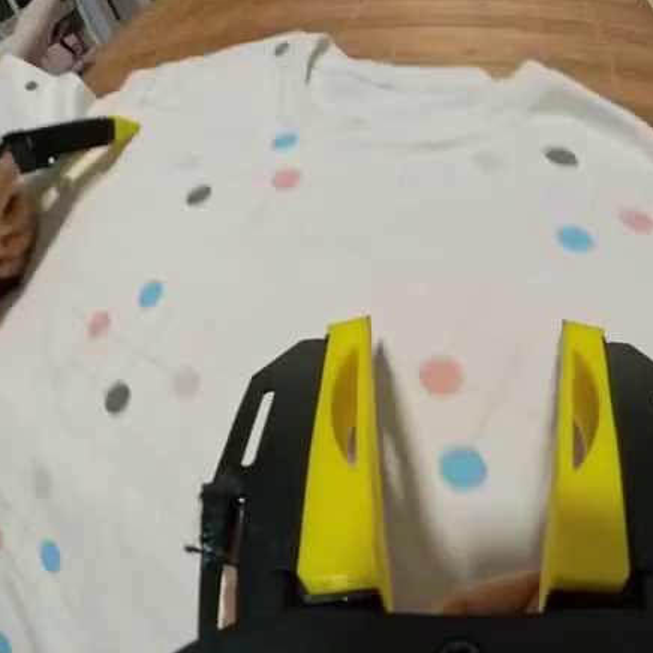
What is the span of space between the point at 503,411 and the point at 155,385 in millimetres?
207

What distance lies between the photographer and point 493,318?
21.1 cm

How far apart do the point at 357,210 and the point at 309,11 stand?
36.8cm

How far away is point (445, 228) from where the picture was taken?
0.246 metres

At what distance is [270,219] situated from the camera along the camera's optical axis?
29.2 cm

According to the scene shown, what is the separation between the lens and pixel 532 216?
0.759 feet

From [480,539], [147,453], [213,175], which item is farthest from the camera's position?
[213,175]

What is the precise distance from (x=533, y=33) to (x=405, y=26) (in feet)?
0.445

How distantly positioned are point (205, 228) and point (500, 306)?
21.4cm

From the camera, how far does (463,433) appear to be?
0.625 ft

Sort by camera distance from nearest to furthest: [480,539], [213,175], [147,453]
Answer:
[480,539], [147,453], [213,175]

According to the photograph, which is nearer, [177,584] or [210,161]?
[177,584]

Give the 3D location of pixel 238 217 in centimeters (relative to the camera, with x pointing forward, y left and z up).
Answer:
(30.2, 6.5, 7.6)

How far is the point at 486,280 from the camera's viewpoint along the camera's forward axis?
0.728 ft

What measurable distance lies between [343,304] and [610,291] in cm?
15.3

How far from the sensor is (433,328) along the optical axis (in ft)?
0.720

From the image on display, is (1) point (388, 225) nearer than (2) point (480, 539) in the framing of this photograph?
No

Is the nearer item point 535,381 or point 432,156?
point 535,381

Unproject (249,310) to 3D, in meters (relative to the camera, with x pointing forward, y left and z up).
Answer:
(0.262, 0.047, 0.010)

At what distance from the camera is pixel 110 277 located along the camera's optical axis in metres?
0.319

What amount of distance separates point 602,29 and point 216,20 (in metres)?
0.504

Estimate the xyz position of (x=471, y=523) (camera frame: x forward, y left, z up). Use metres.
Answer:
(0.171, -0.061, -0.091)

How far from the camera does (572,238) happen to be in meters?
0.216
